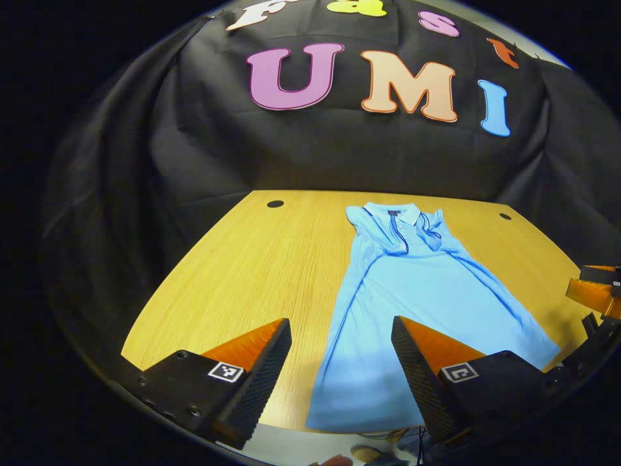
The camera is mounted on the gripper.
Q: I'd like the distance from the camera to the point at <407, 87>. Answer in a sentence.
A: The point at <407, 87> sits about 427mm away.
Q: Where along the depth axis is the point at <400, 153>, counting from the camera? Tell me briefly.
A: About 582mm from the camera.
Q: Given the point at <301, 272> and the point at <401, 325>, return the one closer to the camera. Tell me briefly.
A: Looks like the point at <401, 325>.
